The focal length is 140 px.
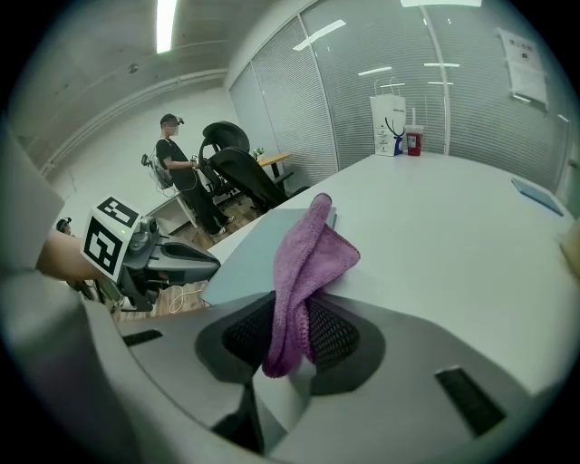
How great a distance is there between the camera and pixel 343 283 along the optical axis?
139 millimetres

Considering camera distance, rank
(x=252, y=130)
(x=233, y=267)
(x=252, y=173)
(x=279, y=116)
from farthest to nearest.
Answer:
(x=252, y=130), (x=279, y=116), (x=252, y=173), (x=233, y=267)

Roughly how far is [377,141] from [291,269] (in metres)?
0.74

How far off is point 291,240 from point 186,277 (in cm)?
16.0

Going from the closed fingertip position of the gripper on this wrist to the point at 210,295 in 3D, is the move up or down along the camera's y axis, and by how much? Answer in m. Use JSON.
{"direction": "down", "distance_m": 0.033}

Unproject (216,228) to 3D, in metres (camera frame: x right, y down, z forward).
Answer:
(-1.132, -0.006, 1.886)

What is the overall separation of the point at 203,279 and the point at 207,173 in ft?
9.43

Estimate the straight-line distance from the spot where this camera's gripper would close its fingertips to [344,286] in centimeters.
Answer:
7.0

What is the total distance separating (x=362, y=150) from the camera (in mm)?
1219

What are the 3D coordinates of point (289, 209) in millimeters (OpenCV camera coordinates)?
(-6, -42, 295)

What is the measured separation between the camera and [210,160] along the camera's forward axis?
45.1cm

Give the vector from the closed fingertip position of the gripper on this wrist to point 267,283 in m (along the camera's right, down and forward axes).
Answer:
(-0.022, 0.011, 0.048)

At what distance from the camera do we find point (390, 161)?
44.9cm

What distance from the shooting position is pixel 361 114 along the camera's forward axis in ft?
3.26

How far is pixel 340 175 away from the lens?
16.82 inches

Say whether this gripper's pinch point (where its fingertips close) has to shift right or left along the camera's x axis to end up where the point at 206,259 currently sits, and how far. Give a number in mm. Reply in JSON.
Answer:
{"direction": "left", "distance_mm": 125}

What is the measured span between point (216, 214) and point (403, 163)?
2203 millimetres

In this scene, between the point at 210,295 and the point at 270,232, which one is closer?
the point at 210,295

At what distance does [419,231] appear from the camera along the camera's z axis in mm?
159

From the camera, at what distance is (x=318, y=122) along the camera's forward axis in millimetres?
1366

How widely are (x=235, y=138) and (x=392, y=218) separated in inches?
21.36

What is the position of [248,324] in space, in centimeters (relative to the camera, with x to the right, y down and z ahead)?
(-2.5, 5.6, 6.8)

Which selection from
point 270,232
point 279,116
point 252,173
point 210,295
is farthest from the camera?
point 279,116

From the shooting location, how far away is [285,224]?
248mm

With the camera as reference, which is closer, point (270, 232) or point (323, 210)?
point (323, 210)

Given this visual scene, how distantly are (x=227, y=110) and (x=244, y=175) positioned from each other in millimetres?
3289
